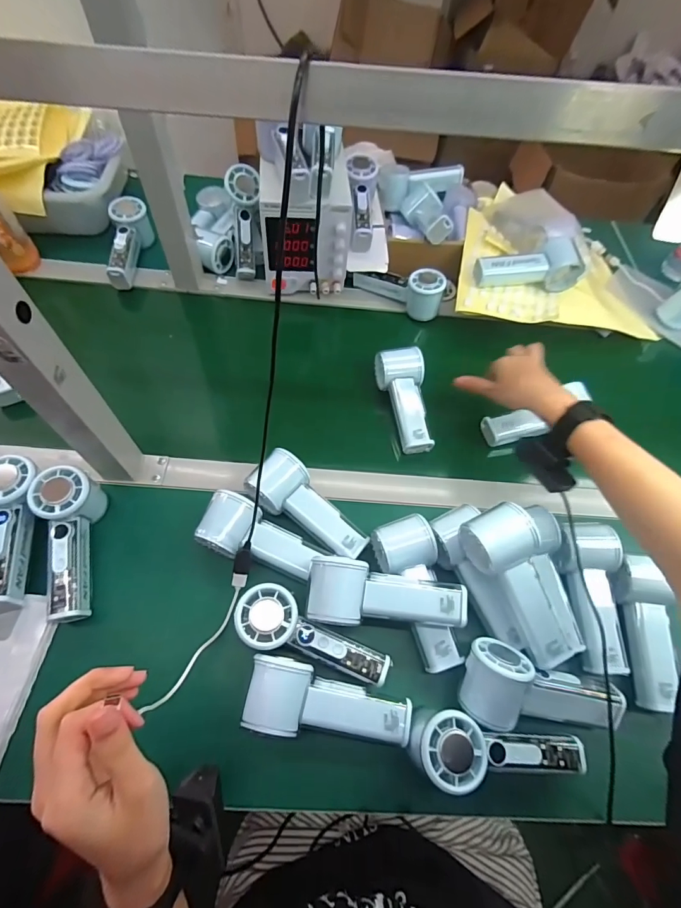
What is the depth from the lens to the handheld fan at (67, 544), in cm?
42.6
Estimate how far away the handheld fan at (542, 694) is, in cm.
37.4
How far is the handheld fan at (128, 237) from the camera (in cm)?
65.8
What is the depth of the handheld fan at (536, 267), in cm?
61.3
